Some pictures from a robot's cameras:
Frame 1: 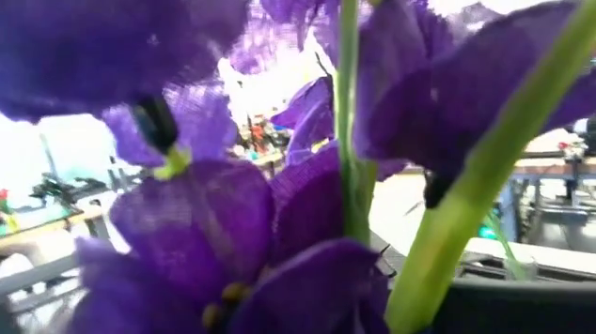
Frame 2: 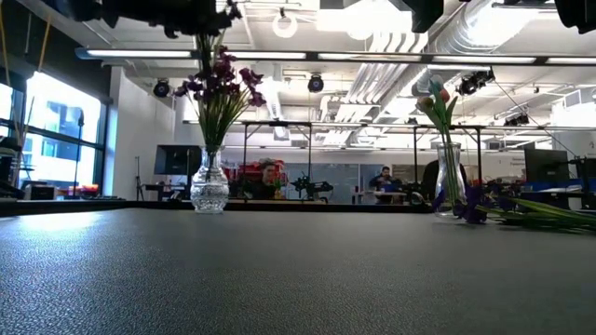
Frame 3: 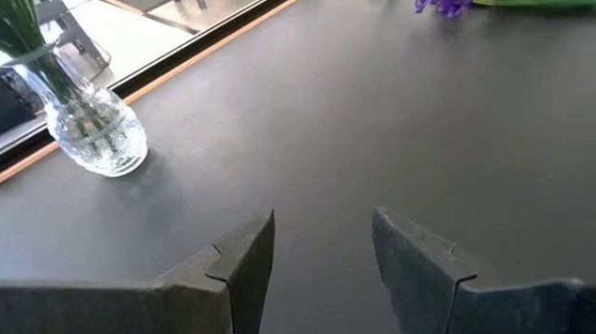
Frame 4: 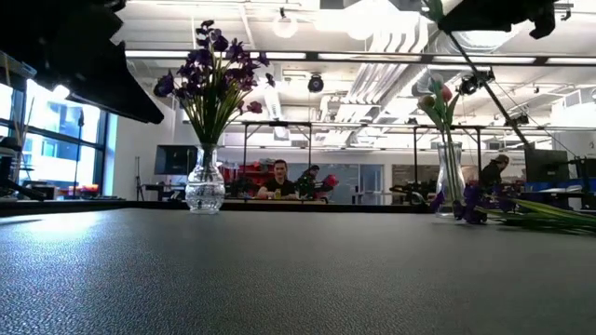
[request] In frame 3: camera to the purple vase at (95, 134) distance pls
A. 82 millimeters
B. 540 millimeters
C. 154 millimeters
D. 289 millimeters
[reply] D
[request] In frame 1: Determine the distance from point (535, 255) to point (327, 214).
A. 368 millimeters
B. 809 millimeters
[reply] B
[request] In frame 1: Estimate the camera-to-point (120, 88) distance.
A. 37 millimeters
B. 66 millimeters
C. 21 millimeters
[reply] B
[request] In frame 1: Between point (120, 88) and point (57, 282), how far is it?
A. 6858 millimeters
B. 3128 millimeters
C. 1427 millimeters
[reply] B
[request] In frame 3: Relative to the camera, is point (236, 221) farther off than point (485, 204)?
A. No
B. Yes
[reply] B
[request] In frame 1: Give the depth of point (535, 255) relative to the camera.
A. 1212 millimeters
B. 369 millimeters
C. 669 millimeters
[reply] C
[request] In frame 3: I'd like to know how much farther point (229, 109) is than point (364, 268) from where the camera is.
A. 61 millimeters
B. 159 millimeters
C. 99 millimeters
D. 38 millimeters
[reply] B
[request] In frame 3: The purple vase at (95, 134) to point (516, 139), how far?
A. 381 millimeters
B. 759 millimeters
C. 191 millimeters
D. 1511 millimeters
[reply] A
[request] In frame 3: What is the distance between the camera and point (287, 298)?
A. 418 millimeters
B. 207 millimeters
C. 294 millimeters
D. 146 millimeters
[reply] B
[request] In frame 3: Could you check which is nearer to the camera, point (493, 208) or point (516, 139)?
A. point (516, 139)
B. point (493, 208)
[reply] B
